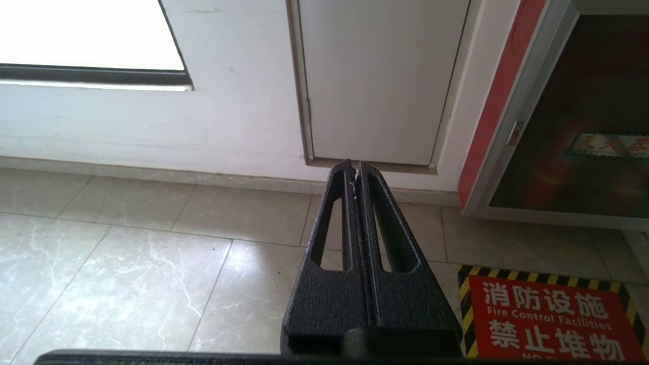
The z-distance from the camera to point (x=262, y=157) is 144 centimeters.
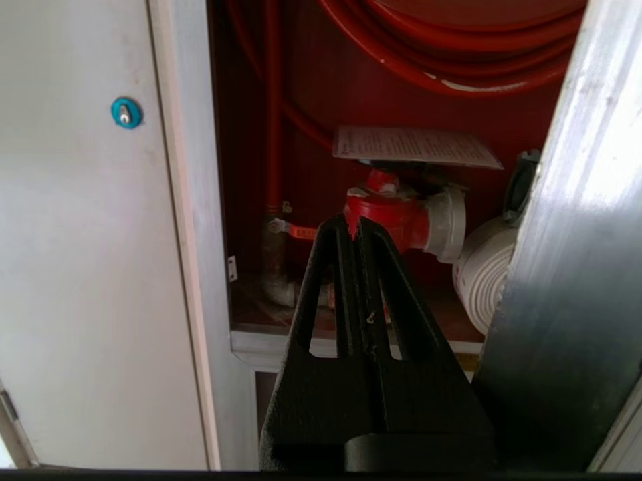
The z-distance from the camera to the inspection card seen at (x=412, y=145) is 53 centimeters.
